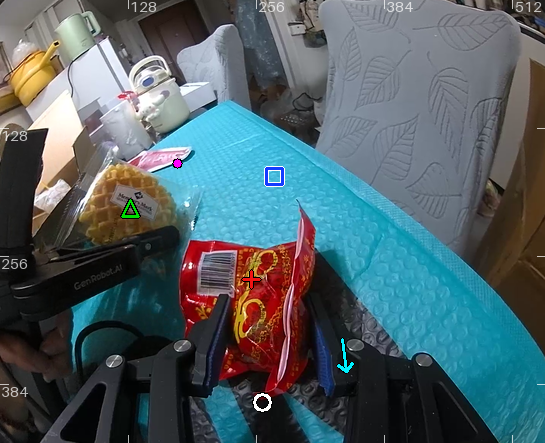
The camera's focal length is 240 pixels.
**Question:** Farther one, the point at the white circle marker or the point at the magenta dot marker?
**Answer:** The point at the magenta dot marker

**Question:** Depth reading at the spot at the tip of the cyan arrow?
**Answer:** 6.3cm

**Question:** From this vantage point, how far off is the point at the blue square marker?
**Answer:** 20.5cm

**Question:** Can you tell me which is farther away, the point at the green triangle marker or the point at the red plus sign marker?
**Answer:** The point at the green triangle marker

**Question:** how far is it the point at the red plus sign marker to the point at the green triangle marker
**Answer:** 12.2cm

